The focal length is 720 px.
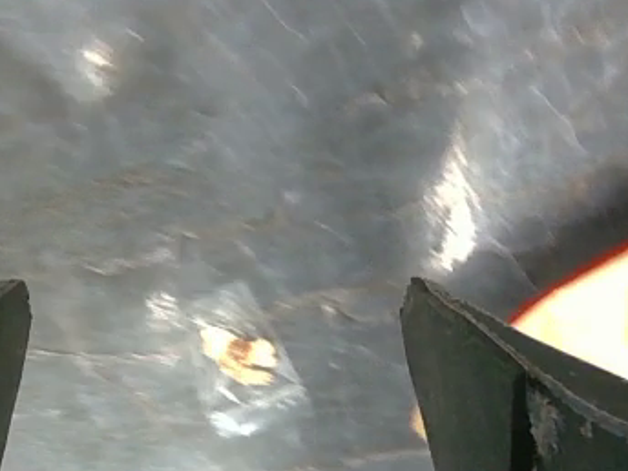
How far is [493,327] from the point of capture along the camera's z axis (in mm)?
119

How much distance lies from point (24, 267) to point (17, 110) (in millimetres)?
64

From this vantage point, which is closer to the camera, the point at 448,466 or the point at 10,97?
the point at 448,466

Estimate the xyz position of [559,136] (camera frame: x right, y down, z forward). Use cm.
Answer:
(8.0, -3.3, 24.5)

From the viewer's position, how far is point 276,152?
253 mm

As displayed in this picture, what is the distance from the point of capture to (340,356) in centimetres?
27.8

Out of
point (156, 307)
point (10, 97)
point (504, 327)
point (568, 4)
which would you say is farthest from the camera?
point (156, 307)

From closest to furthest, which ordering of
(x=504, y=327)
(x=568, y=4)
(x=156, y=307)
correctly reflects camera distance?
(x=504, y=327)
(x=568, y=4)
(x=156, y=307)

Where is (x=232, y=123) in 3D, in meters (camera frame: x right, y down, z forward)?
(-0.029, -0.040, 0.250)

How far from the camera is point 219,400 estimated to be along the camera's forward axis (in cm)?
28.8

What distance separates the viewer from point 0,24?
243 millimetres

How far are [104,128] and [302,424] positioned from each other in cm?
13.9

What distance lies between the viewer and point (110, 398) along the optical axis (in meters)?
0.292

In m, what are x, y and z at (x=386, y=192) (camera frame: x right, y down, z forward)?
(0.025, -0.015, 0.255)

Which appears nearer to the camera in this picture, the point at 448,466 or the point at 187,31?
the point at 448,466

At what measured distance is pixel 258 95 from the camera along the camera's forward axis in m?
0.246

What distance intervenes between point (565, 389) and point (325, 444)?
0.209 m

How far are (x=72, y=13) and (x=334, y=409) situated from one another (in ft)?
0.587

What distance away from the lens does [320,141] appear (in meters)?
0.250

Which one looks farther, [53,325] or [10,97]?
[53,325]

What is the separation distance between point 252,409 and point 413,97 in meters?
0.137

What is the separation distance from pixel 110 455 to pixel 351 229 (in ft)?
0.480

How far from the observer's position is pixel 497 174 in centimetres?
25.0
